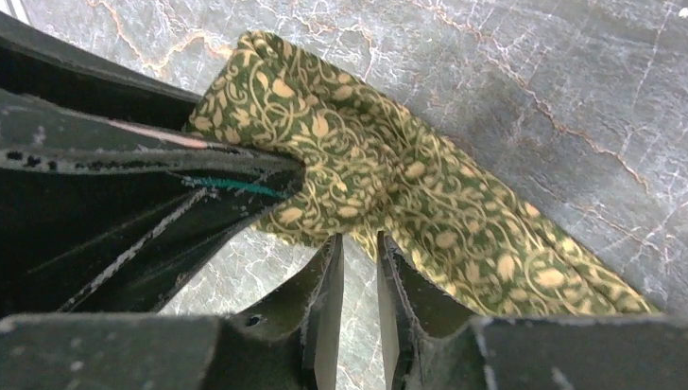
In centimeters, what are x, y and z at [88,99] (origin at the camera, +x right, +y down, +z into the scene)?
(-6.2, -2.3, 10.2)

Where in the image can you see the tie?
(419,205)

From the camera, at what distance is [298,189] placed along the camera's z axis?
134mm

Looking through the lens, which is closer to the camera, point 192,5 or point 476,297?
point 476,297

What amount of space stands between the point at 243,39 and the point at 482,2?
91 mm

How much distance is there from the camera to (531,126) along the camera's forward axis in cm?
13.8

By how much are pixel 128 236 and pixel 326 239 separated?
0.068m

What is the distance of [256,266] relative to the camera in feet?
0.688

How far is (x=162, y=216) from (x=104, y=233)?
13 mm

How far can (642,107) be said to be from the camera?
120mm

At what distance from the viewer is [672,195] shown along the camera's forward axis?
0.379ft

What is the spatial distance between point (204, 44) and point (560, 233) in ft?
0.682

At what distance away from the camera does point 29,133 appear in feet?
0.218

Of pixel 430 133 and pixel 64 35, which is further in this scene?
pixel 64 35

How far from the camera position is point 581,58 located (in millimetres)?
130

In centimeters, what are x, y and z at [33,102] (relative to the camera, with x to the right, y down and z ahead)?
(-5.4, -1.6, 7.3)

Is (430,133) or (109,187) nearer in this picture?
(109,187)

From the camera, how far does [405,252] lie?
0.160 metres
